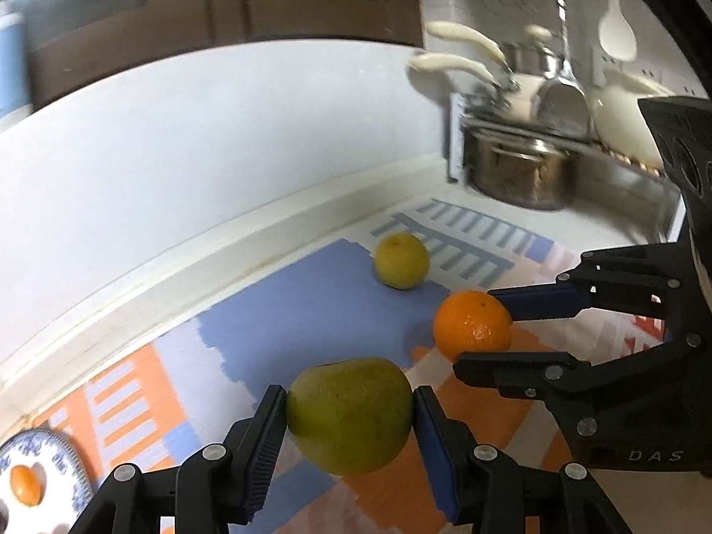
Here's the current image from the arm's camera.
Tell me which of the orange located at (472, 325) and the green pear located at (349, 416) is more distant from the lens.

In this photo, of the orange located at (472, 325) and the green pear located at (349, 416), the more distant one is the orange.

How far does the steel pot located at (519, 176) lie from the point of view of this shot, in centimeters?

The steel pot located at (519, 176) has a depth from the camera of 39.7 centimeters.

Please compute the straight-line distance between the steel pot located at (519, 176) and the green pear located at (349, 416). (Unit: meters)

The direct distance between the steel pot located at (519, 176) and the green pear located at (349, 416) works out to 0.460 meters.

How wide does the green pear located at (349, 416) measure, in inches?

In reality, the green pear located at (349, 416) is 1.8 inches wide.

